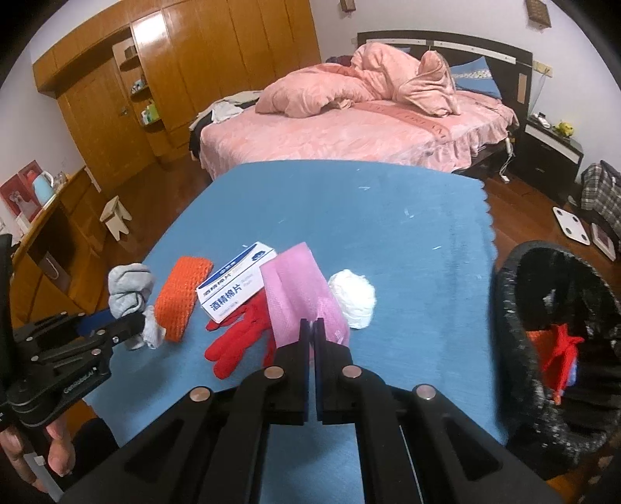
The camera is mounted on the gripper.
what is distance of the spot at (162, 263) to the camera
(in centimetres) around 37 cm
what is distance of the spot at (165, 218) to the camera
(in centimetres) around 152 cm
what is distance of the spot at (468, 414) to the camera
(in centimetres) around 15 cm
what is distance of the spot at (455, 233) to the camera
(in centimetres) around 30 cm
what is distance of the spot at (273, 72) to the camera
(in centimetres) around 241 cm
